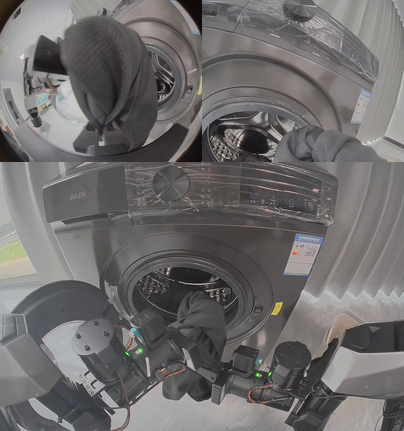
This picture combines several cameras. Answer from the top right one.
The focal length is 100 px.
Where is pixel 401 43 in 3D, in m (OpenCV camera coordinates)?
(1.888, -0.920, 1.273)

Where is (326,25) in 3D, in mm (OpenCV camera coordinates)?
(41, -115, 182)

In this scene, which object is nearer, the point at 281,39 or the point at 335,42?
the point at 281,39

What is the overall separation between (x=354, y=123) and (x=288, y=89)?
0.217m

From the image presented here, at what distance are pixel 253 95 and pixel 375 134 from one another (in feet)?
6.370

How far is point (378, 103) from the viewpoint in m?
1.070

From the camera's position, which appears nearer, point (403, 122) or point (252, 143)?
point (252, 143)

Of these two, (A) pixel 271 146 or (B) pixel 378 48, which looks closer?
(A) pixel 271 146

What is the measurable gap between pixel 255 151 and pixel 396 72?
2212 millimetres

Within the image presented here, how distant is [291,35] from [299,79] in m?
0.076

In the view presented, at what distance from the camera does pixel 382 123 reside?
1.222 m

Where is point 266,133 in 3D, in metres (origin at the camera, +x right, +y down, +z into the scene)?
(-0.196, 0.250, 0.433)

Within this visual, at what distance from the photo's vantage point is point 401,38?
1274mm

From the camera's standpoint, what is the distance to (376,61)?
25.5 cm

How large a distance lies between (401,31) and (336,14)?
6.092ft

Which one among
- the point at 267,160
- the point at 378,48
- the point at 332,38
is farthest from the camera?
the point at 378,48

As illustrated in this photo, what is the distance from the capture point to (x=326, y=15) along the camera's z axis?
0.612ft

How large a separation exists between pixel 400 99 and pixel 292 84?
2.484 metres

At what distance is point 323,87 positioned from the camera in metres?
0.190

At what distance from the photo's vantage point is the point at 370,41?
839 millimetres

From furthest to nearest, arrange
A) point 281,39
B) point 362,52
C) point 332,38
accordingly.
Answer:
point 362,52
point 332,38
point 281,39

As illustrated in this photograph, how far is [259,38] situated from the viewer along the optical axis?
146 millimetres

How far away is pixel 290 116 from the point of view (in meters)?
0.175
